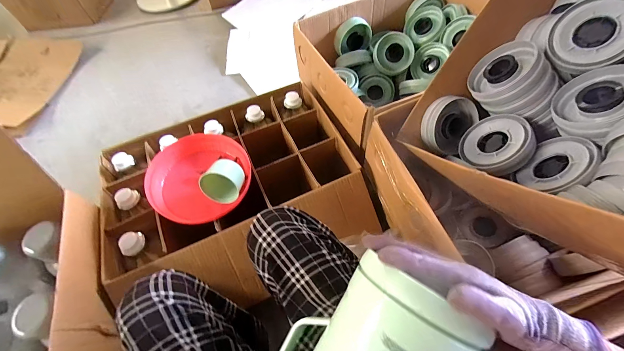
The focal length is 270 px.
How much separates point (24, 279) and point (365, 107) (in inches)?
32.80

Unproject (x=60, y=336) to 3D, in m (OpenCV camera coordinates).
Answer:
(-0.394, 0.253, 0.430)

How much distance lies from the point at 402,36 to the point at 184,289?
3.211ft

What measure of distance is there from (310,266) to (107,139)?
1146mm

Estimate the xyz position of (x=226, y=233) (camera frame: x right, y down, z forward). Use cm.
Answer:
(-19.1, 13.0, 61.1)

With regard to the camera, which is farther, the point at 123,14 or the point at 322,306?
the point at 123,14

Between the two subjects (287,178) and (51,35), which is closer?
(287,178)

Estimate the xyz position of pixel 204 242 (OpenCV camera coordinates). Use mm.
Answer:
(-231, 144, 591)

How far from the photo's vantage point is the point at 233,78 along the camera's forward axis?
126.7 cm

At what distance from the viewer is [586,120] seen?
0.52 metres

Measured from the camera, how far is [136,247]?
1.968 ft

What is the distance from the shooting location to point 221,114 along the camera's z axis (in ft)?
2.69

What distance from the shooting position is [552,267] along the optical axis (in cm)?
63.1

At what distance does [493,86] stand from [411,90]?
1.114 feet

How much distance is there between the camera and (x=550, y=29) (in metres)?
0.56

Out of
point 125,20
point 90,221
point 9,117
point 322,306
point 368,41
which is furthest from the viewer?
point 125,20

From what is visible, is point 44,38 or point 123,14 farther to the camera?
point 123,14

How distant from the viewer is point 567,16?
0.54 meters

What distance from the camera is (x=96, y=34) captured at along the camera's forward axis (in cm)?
147.8

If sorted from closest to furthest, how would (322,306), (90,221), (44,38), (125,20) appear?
(322,306) < (90,221) < (44,38) < (125,20)

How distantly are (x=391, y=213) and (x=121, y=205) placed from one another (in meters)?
0.64

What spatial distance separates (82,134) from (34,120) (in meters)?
0.23

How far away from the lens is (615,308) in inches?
18.54
